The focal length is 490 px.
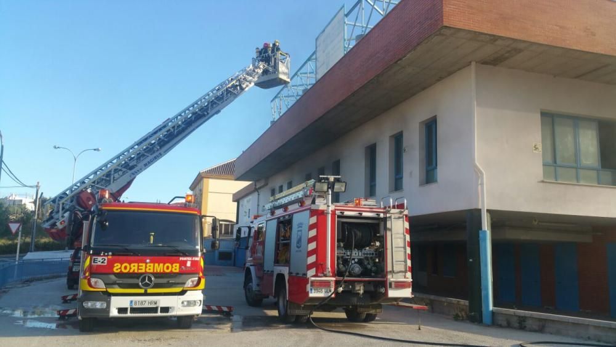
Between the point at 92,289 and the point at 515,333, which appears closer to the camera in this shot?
the point at 92,289

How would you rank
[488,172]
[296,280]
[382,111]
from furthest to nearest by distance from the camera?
[382,111] → [488,172] → [296,280]

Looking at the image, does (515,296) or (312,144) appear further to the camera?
(312,144)

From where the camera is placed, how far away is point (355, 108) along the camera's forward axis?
16.9 meters

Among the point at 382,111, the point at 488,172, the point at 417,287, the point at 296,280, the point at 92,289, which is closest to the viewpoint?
the point at 92,289

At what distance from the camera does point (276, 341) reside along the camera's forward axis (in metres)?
8.68

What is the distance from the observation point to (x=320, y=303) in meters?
9.85

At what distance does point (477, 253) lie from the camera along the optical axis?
39.3 ft

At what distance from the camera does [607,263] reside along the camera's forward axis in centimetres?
1485

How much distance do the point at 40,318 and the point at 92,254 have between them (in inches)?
144

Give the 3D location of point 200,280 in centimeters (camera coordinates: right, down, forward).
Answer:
(-205, 203, 924)

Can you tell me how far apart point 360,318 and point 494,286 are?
886cm

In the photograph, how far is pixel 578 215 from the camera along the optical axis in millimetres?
13039

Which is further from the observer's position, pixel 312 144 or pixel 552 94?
pixel 312 144

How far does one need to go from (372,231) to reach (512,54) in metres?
5.72

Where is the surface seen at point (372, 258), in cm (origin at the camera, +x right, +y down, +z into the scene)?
(141, 186, 1062)

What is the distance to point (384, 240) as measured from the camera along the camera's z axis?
34.3ft

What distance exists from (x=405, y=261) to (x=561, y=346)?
3186 millimetres

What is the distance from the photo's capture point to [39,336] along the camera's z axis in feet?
28.9

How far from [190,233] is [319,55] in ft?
46.2

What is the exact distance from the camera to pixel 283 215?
11.8 metres

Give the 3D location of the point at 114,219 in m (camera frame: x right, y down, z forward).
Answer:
(-3.70, 0.89, 9.30)

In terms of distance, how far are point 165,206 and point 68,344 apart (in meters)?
2.96
